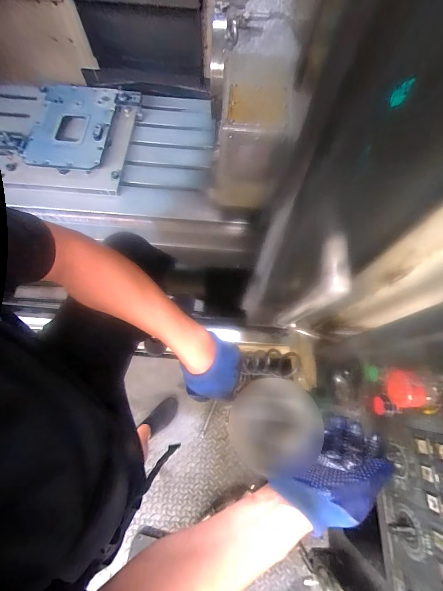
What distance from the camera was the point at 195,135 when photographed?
1.05 m

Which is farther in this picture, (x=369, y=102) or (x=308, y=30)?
(x=308, y=30)

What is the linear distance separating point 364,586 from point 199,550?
292 mm

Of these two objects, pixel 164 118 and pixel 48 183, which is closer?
pixel 48 183

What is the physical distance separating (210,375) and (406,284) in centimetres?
30.9

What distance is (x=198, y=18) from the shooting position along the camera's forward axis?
1324 mm

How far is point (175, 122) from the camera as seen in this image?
1.08 metres

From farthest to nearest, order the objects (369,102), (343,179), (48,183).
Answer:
(48,183) > (343,179) > (369,102)

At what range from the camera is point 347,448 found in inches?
13.87

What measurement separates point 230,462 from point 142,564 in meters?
0.99

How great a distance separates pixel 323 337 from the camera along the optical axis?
65.9cm

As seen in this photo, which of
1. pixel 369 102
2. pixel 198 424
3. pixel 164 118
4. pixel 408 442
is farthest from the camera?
pixel 198 424

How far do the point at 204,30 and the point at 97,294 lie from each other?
1.63m

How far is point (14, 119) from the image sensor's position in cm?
103.9

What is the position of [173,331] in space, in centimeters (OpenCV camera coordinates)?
(-6.7, 5.0, 37.3)

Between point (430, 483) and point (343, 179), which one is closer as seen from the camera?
point (430, 483)

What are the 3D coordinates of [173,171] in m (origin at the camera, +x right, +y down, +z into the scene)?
(-0.178, -0.465, 0.999)

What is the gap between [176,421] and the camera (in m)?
1.25

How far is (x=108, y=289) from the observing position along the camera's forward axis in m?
0.37

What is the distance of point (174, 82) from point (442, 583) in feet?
6.96

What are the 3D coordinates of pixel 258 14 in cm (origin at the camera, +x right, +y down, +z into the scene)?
(8.4, -64.5, 61.4)

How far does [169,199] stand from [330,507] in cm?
92.4

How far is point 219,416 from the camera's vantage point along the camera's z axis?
124.2 centimetres
